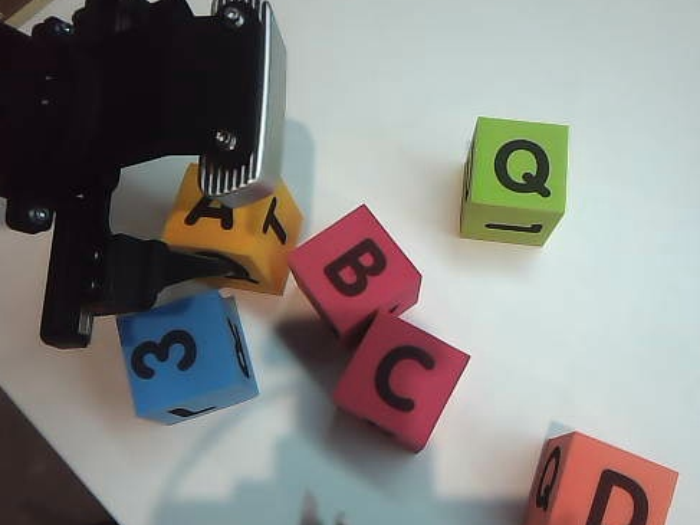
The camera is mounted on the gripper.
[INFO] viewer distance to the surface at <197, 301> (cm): 32.7
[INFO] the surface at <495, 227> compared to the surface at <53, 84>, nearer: surface at <53, 84>
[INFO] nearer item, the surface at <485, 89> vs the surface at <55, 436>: surface at <55, 436>
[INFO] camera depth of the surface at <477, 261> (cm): 38.1
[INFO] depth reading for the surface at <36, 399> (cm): 36.6
